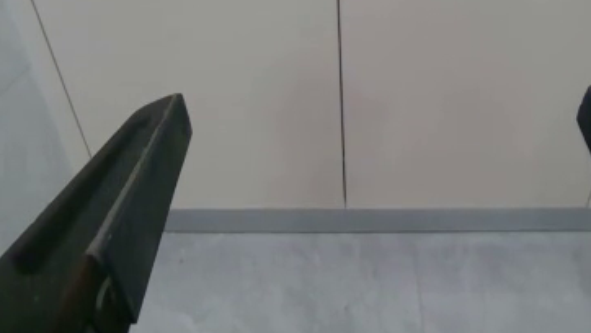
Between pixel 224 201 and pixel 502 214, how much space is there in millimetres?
506

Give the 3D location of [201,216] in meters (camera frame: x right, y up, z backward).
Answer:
(-0.174, -0.092, -1.035)

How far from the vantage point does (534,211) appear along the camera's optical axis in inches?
37.18

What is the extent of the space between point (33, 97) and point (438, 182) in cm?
62.8

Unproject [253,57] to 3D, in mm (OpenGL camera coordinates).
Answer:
(-56, 152, -741)

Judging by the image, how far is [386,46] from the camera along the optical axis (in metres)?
0.710

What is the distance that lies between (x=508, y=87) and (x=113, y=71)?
0.568 metres

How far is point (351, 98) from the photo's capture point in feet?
2.530

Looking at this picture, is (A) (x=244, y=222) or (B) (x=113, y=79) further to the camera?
(A) (x=244, y=222)

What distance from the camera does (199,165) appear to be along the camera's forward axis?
883mm

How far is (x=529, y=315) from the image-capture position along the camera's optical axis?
33.49 inches

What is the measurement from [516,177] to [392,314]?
1.004ft

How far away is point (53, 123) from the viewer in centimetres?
84.6

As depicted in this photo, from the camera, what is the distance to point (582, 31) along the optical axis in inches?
26.23

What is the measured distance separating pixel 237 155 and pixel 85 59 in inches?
10.24

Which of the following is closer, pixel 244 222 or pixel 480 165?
pixel 480 165

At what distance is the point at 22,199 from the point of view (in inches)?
30.82

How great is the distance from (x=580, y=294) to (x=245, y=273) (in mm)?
582

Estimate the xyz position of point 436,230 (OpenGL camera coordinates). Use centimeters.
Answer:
(27.3, -12.4, -100.9)

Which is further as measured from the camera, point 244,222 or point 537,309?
point 244,222

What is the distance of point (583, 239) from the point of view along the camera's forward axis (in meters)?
0.951
